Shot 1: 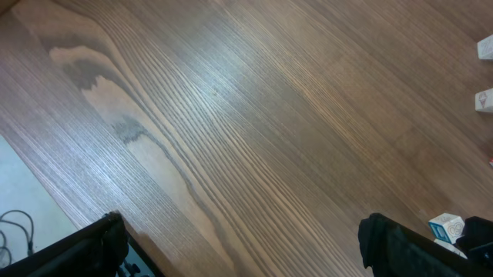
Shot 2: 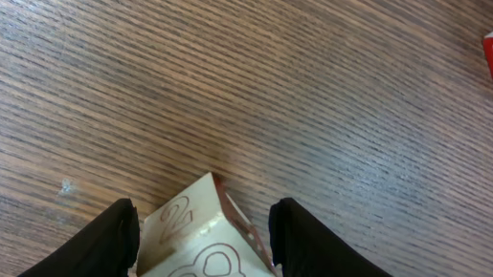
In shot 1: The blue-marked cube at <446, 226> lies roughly 0.400 m from the fingertips.
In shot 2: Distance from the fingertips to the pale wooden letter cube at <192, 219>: 0.007 m.
